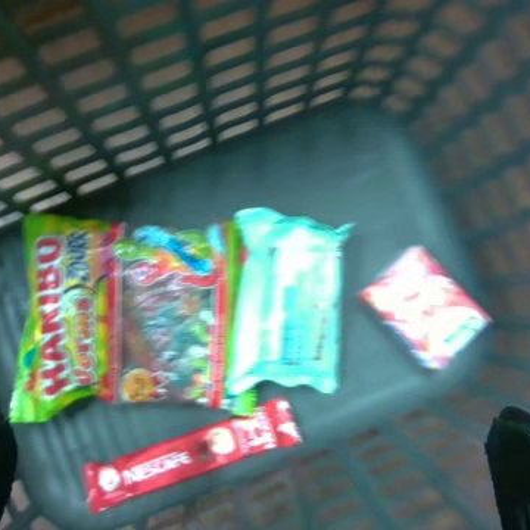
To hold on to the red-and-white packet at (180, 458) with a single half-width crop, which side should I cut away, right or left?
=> right
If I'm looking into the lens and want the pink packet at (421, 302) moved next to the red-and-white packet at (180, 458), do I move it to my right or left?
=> right
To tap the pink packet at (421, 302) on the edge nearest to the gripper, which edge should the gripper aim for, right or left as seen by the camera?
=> left
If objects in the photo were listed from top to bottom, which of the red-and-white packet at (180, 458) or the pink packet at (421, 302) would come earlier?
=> the pink packet
